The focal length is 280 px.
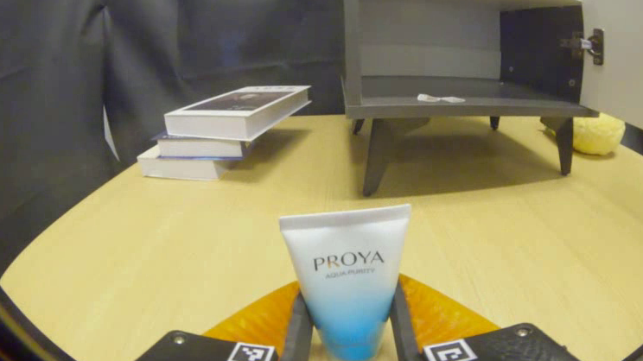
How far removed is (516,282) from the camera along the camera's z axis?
19.9 cm

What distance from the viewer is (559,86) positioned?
31.4cm

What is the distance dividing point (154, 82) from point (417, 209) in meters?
0.874

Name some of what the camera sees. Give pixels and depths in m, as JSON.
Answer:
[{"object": "bench", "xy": [142, 246], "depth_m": 0.289}, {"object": "tube", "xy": [346, 281], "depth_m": 0.105}, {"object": "cabinet", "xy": [436, 4], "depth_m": 0.417}]

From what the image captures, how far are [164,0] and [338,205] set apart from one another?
90.1cm

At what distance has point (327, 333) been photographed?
0.118 meters

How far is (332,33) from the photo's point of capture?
674 millimetres

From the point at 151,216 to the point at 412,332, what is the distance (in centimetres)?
38.9

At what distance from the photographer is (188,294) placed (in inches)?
9.04

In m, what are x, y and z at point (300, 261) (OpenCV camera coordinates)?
(-0.009, 0.036, 0.104)

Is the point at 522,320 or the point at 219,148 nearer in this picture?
the point at 522,320

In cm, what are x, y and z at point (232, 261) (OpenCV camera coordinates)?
(-9.6, 10.0, 27.6)

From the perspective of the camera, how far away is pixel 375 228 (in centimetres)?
10.0

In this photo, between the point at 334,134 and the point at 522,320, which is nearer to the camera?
the point at 522,320

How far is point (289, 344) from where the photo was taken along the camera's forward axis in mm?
89

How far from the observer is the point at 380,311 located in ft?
0.370

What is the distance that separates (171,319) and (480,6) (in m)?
0.738

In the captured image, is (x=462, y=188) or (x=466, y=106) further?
(x=462, y=188)
